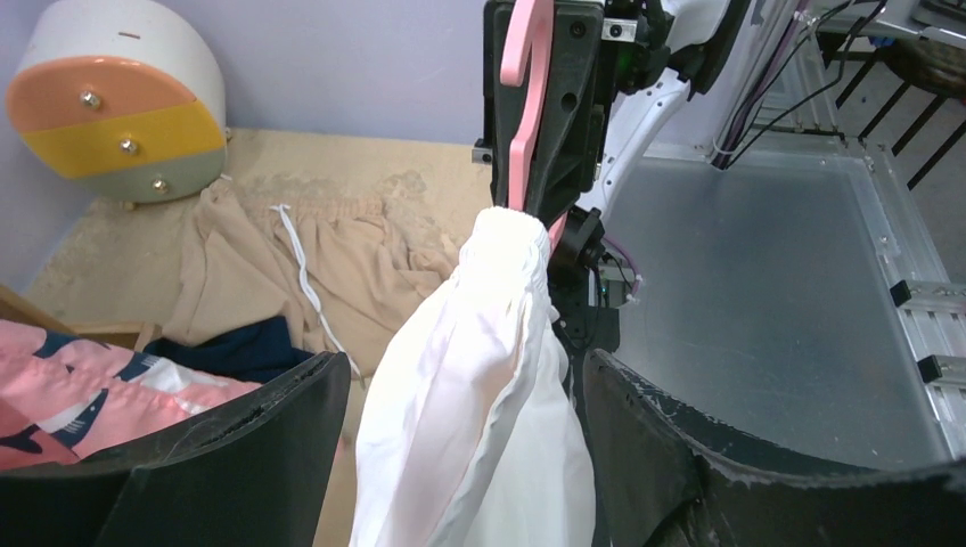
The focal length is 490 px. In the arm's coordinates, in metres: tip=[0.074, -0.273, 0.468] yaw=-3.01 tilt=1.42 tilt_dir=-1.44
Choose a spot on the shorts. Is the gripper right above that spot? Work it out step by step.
Shorts: at (479, 388)
Spot straight below the gripper: (468, 389)
Gap right in the picture ≈ 0.003 m
Gap up in the picture ≈ 0.001 m
Picture right, in the arm's axes = (cos(yaw), sin(yaw)) = (cos(-3.01), sin(-3.01)) = (-0.991, -0.131)
Picture up, in the arm's axes = (-sin(yaw), cos(yaw)) = (0.131, -0.991)
Move = gap right * picture right + gap up * picture up = 0.003 * (-0.991, -0.131) + 0.001 * (0.131, -0.991) = (-0.003, -0.001) m
Goal = tip + move = (0.074, -0.273) + (-0.003, -0.001) = (0.071, -0.274) m
Distance to move = sqrt((-0.003)^2 + (-0.001)^2) = 0.003 m
Lined up (within 0.02 m)? 0.003 < 0.02, so yes
